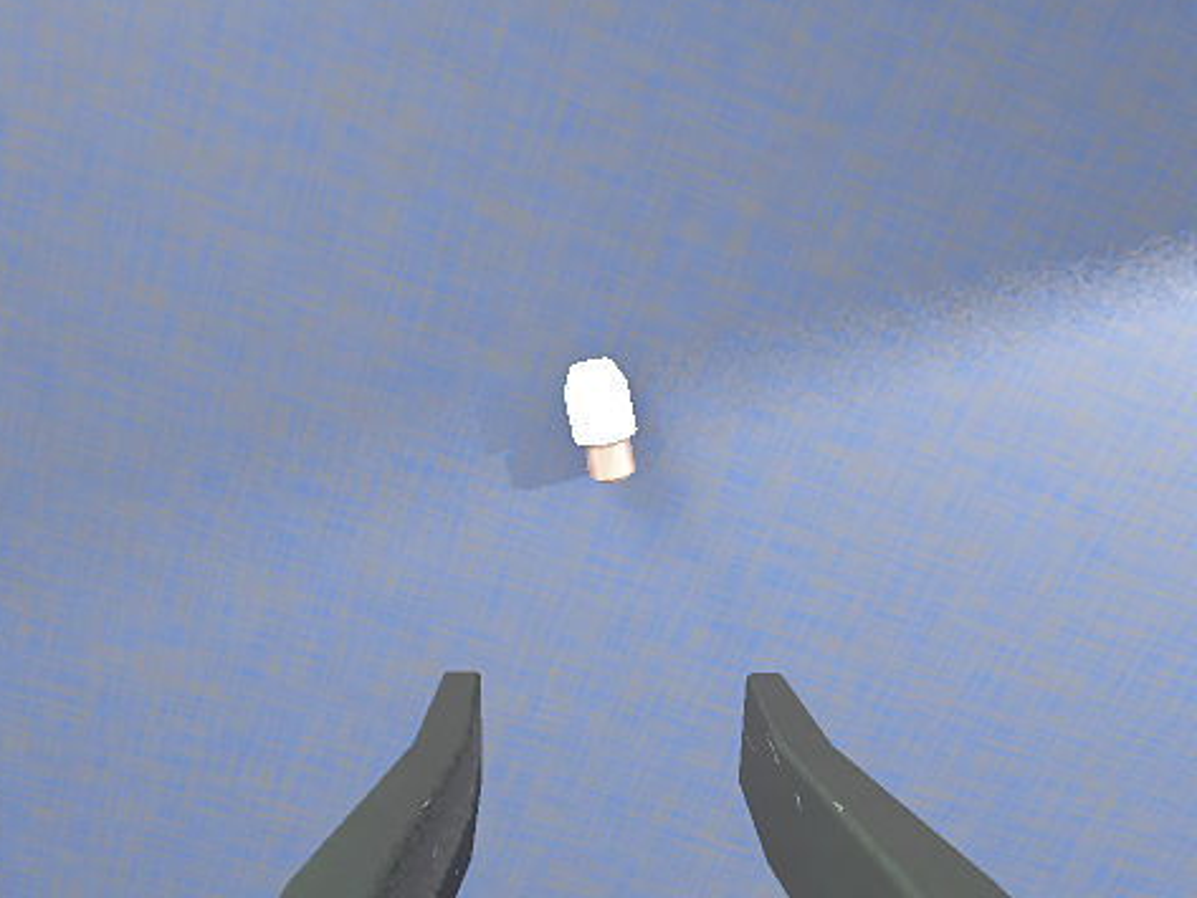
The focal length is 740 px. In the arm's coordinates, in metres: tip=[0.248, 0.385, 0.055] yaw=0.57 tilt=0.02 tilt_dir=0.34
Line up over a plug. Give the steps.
Plug: at (601, 418)
Where the gripper would land: (572, 479)
Offset right in the picture ~ 0.007 m
Offset up in the picture ~ 0.024 m
Picture right, in the arm's axes = (cos(yaw), sin(yaw)) = (cos(0.57), sin(0.57)) = (0.842, 0.540)
Picture up, in the arm's axes = (-sin(yaw), cos(yaw)) = (-0.540, 0.842)
Move = offset right * picture right + offset up * picture up = 0.007 * (0.842, 0.540) + 0.024 * (-0.540, 0.842) = (-0.007, 0.024) m
Target = tip + move = (0.248, 0.385) + (-0.007, 0.024) = (0.241, 0.409) m
Length of the move = sqrt((-0.007)**2 + 0.024**2) = 0.025 m
Lined up to begin with (within 0.02 m)? 0.025 >= 0.02, so no
